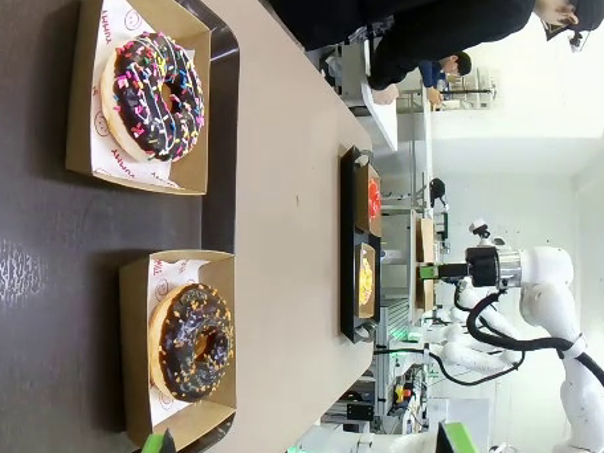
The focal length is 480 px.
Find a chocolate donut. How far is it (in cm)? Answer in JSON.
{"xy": [192, 331], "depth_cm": 34.9}
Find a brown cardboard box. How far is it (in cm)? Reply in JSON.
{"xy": [162, 13], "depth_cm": 31.2}
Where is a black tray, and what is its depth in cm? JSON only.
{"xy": [356, 329], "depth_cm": 98.5}
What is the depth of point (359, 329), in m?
1.02
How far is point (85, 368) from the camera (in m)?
0.28
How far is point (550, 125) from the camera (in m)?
4.12
